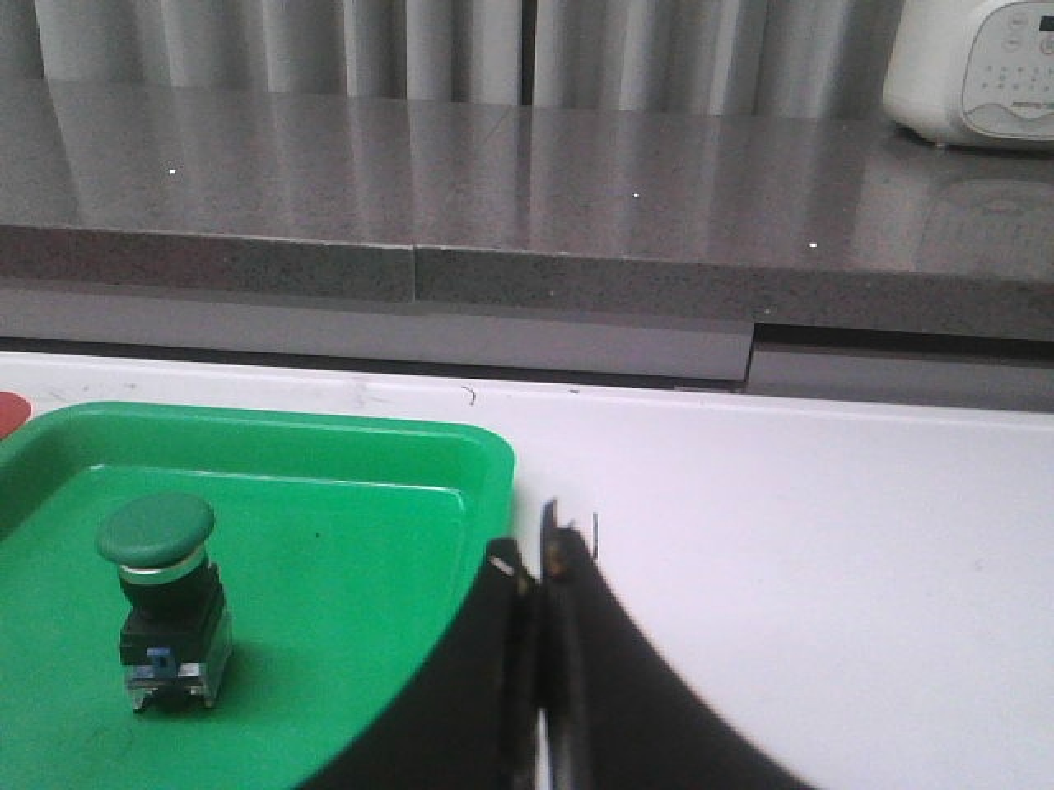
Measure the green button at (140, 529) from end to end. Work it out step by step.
True span ≈ 3.7 cm
Endpoints: (99, 529), (211, 529)
Apparent span = 211 - 99 = 112 px
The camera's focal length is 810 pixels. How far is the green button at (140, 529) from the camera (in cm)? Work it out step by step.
Distance from the camera = focal length × true span / apparent span = 810 × 3.7 / 112 = 26.8 cm
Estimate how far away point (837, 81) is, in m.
1.053
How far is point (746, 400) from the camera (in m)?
0.540
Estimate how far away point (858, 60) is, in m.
1.052
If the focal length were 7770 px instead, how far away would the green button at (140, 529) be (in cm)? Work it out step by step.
Distance from the camera = focal length × true span / apparent span = 7770 × 3.7 / 112 = 256.7 cm
